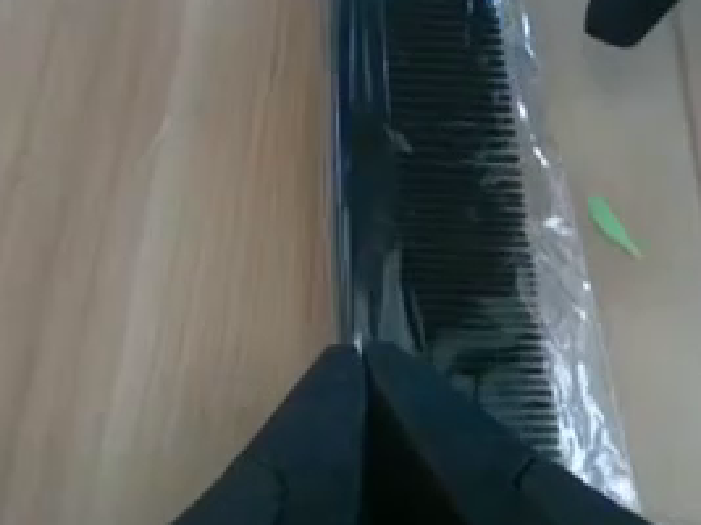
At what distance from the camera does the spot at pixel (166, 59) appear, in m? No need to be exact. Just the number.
0.14
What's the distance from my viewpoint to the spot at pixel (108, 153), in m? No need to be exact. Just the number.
0.13
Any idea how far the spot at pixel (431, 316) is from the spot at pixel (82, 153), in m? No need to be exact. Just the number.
0.06
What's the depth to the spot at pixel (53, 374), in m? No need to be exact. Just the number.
0.11
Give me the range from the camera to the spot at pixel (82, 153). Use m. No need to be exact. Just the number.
0.13
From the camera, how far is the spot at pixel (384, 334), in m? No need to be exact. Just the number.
0.12
